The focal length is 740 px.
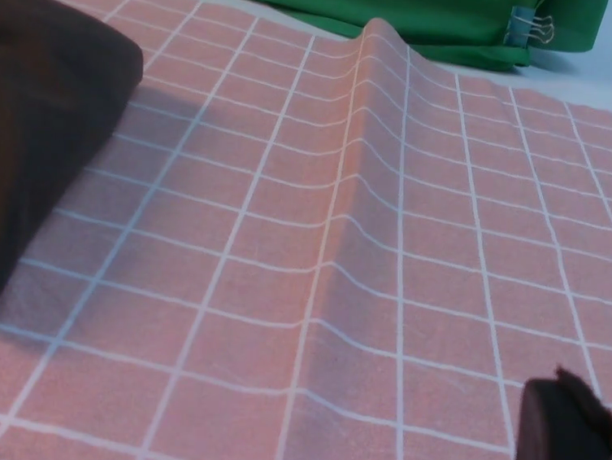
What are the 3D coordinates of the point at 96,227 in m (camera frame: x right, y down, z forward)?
(-0.101, -0.001, 0.366)

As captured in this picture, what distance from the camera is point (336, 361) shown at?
0.326 meters

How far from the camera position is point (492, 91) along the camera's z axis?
632mm

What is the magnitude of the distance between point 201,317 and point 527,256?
0.203 m

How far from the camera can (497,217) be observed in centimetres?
45.8

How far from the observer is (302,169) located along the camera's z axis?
454mm

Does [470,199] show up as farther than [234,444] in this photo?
Yes

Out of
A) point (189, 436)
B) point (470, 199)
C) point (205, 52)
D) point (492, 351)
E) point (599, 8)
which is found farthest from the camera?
point (599, 8)

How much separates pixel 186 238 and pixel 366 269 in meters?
0.094

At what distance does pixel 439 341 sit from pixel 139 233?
156mm

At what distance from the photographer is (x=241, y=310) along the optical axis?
13.41 inches

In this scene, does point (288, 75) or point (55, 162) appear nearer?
point (55, 162)

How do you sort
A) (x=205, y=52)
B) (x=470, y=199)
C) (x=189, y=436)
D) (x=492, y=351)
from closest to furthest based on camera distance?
1. (x=189, y=436)
2. (x=492, y=351)
3. (x=470, y=199)
4. (x=205, y=52)

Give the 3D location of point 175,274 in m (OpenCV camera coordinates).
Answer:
(-0.061, 0.021, 0.350)

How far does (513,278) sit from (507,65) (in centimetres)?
33.0

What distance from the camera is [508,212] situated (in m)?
0.466

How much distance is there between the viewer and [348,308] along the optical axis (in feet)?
1.170

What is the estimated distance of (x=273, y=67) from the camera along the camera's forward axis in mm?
569

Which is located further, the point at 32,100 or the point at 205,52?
the point at 205,52

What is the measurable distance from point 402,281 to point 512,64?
0.369 m

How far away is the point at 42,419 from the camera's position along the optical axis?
0.892ft

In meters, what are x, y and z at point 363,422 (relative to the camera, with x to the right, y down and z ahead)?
(0.024, 0.079, 0.301)

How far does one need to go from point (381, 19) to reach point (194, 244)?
356mm
